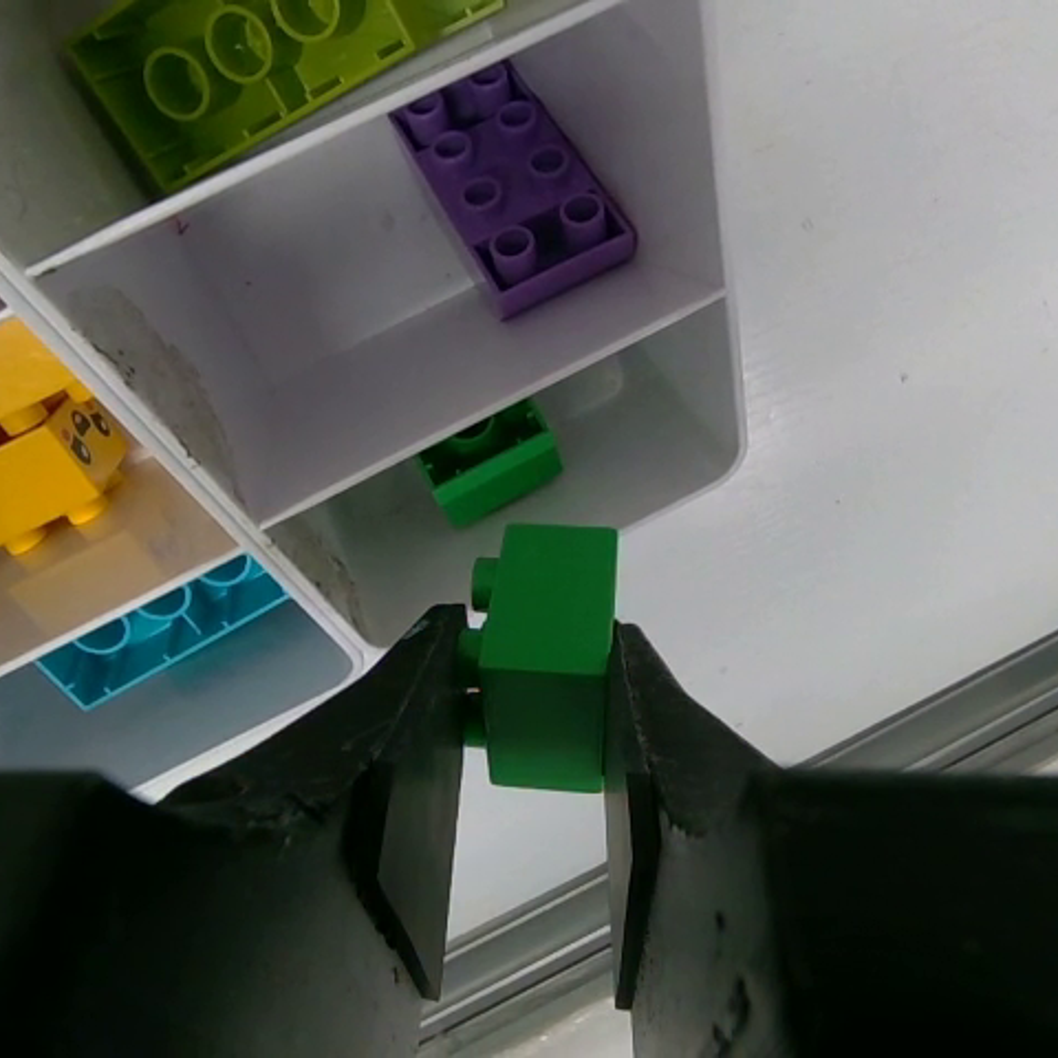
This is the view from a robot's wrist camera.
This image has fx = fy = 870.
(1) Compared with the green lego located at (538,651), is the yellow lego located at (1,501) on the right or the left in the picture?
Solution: left
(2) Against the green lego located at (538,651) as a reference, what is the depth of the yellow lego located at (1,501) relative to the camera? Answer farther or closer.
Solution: farther
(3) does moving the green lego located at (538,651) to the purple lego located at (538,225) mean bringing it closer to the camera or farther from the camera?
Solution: farther
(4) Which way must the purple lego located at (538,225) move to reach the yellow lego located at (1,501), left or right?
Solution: left
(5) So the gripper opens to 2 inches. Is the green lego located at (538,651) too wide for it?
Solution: nope
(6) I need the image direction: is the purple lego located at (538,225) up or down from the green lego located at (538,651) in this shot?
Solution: up
